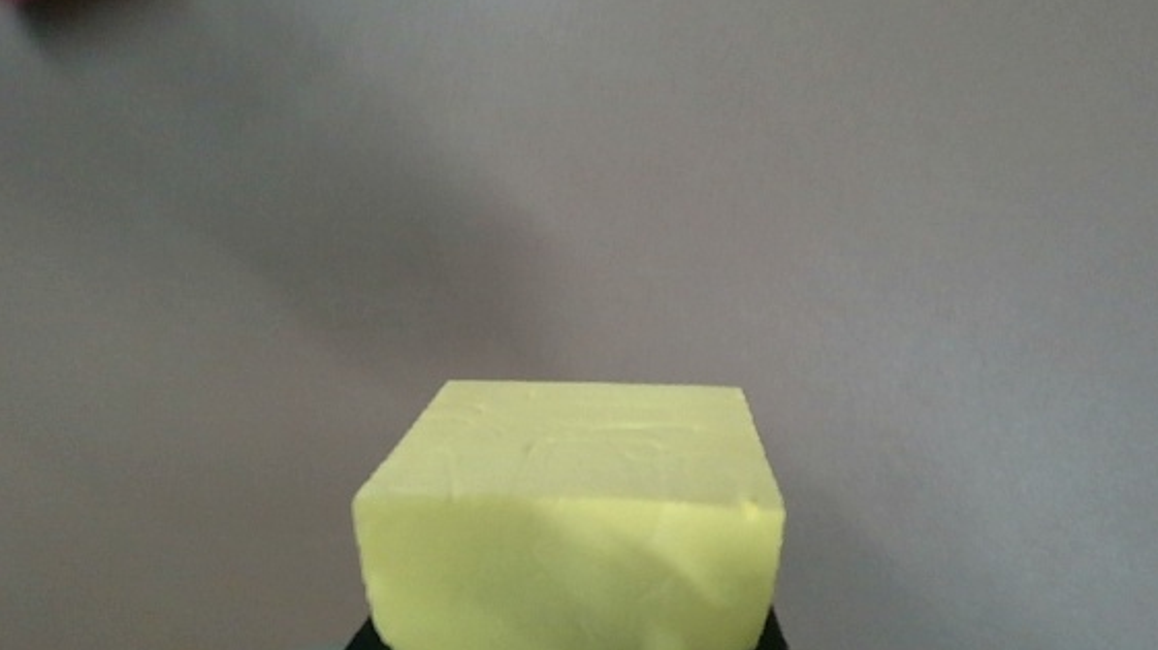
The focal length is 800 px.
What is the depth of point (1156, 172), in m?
0.31
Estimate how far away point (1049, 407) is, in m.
0.32
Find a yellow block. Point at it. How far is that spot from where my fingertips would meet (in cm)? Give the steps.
Where the fingertips would meet: at (581, 633), depth ≈ 16.4 cm
Yellow block: at (572, 539), depth ≈ 12.1 cm
Forward = object depth − fingertip depth = 12.1 − 16.4 = -4.3 cm
Right of the fingertips ≈ 0.1 cm
Down from the fingertips ≈ -3.1 cm
Straight-line distance = √(forward² + right² + down²) = √((-4.3)² + 0.1² + (-3.1)²) = 5.3 cm
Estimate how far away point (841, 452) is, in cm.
32.5
